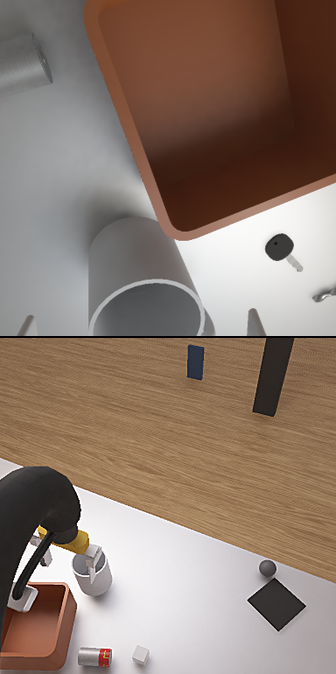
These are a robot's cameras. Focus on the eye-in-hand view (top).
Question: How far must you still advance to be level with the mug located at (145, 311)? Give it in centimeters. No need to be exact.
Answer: 13

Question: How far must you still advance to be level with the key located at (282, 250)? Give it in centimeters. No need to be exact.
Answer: 18

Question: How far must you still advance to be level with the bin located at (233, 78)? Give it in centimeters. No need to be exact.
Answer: 16

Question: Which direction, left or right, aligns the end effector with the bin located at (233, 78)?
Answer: right

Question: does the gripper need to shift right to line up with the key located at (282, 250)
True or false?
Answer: true

